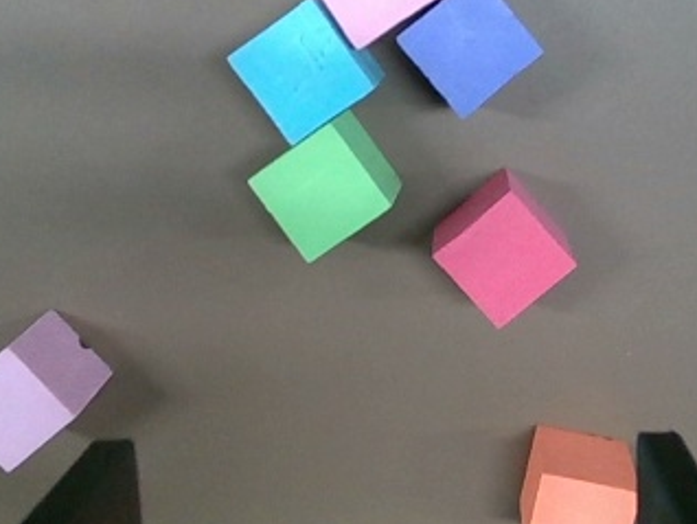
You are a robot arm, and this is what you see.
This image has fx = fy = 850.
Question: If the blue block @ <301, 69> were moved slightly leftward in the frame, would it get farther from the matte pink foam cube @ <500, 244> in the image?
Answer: yes

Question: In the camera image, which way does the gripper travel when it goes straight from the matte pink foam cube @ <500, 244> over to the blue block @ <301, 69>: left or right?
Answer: left

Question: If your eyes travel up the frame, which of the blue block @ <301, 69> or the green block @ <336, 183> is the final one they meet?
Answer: the blue block

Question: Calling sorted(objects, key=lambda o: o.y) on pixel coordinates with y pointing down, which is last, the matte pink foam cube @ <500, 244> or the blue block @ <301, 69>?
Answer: the matte pink foam cube

